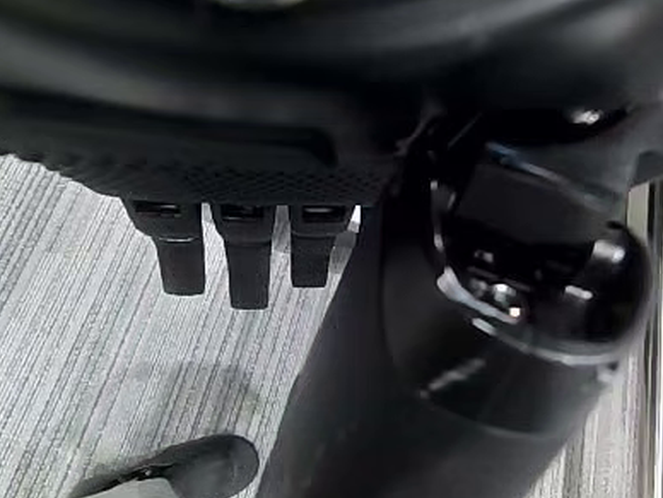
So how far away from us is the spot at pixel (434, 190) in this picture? 6.6 centimeters
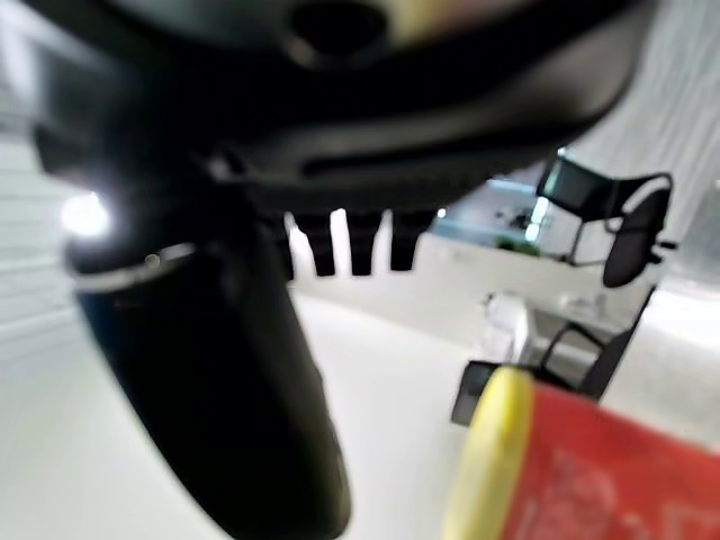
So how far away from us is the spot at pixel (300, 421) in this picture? 7.8 centimeters
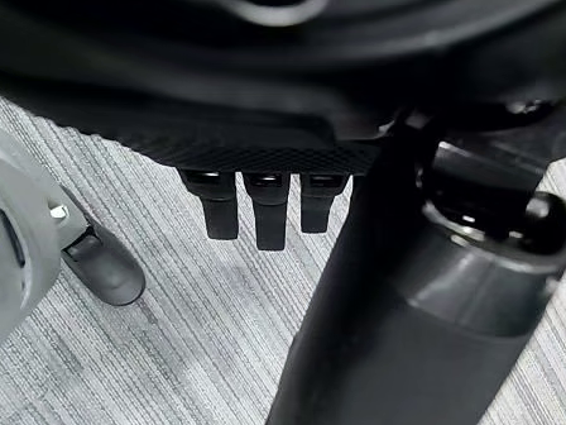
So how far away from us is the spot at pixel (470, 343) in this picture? 5.9 centimeters
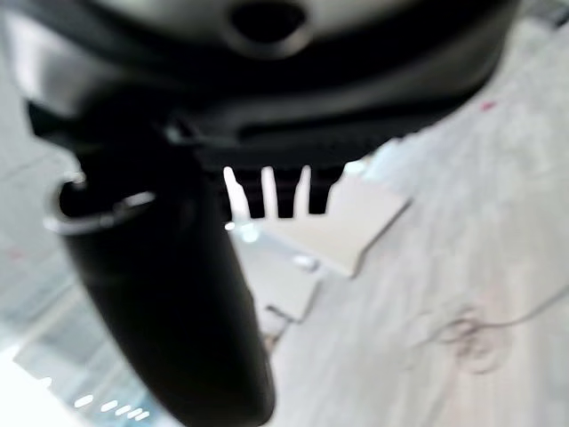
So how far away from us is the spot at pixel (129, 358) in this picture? 6.6 centimeters
